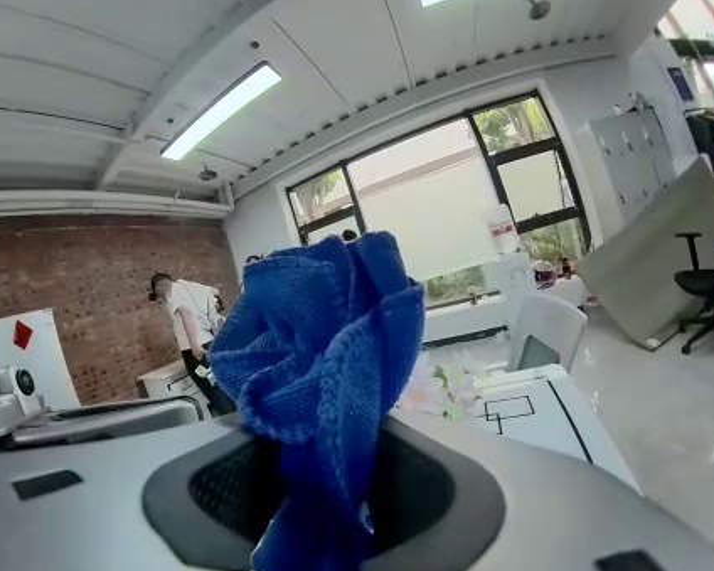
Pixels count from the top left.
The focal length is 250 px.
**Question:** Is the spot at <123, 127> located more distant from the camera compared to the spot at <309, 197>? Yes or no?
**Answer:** no

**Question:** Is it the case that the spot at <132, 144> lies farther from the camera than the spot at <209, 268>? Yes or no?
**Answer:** no

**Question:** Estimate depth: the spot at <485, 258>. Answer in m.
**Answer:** 2.88 m

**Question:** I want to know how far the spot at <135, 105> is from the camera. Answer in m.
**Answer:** 1.29 m

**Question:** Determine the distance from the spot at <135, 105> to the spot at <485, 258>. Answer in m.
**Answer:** 3.74 m

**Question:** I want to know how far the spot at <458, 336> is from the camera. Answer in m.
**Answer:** 2.79 m

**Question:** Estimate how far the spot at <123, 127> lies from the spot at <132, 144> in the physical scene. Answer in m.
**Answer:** 0.24 m

